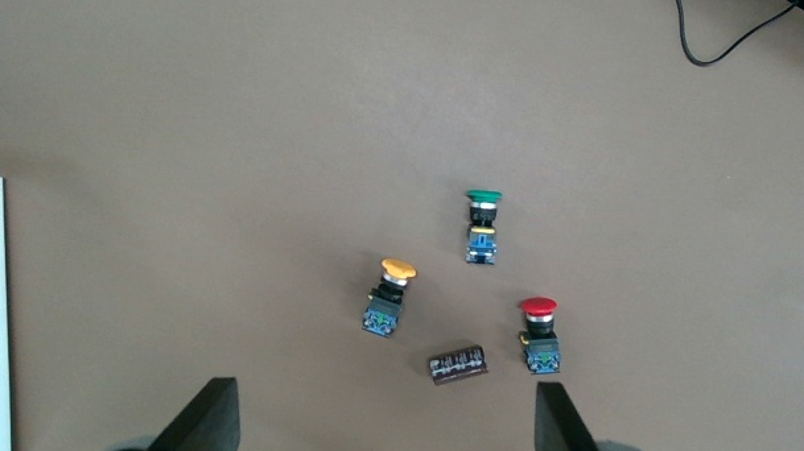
Input: Which way is the red-capped button at pixel (535, 306) from the fingertips, left or right, and how far in centimetres? Tell me briefly.
Output: Should be 13.4 cm to the right.
Input: How much more forward travel do the fingers need to be level with the red-capped button at pixel (535, 306) in centimetres? Tell me briefly.
Output: Close to 38.4 cm.
Input: Check whether the end effector's approach axis comes within 2.8 cm of the yellow cap at pixel (398, 269). Answer yes or no.
Output: No
Input: Tool tip moves 51 cm along its heading. Still short of the yellow cap at pixel (398, 269) afterwards? Answer yes or no.
Output: No
